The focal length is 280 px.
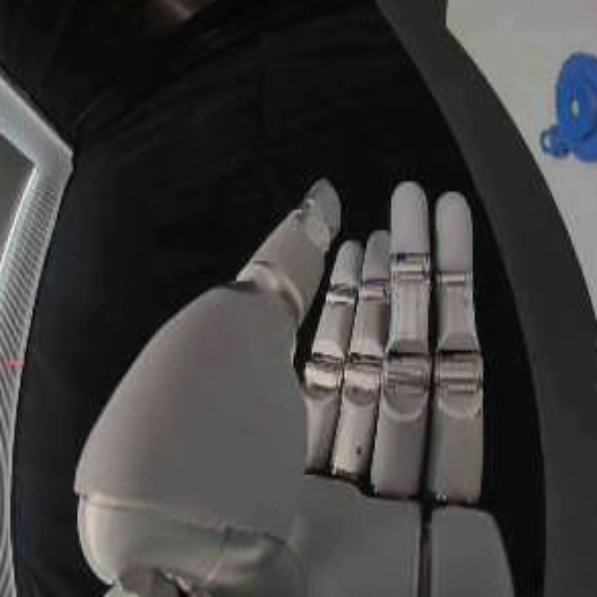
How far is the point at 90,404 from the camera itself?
2.555ft

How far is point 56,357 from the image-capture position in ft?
2.987

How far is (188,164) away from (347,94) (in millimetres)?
575

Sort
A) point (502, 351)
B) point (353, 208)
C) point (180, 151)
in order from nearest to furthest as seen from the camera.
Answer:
point (502, 351) < point (353, 208) < point (180, 151)

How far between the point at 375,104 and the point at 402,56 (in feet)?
0.708

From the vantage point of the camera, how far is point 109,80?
1.047 m

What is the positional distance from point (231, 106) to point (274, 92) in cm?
17.0

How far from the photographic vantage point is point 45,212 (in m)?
1.171

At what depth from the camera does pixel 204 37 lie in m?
0.950

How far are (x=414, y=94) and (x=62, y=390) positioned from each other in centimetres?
154.5

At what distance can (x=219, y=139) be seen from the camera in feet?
2.893

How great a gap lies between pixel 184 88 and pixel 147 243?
64.3 cm

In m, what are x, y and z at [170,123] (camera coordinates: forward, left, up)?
(1.016, 0.538, 0.613)

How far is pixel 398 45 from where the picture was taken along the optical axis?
760 mm

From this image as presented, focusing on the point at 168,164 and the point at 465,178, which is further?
the point at 168,164

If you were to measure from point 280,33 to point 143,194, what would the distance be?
0.770 meters

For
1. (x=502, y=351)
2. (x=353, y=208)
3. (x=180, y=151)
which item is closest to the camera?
(x=502, y=351)

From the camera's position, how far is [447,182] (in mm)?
609

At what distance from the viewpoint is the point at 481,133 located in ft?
0.907

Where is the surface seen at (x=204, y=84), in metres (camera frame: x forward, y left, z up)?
(1.007, 0.384, 0.741)

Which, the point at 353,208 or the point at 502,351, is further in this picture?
the point at 353,208

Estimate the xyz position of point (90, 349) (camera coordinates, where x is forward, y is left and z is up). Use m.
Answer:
(0.842, 0.779, -0.148)

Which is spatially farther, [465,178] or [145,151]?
[145,151]
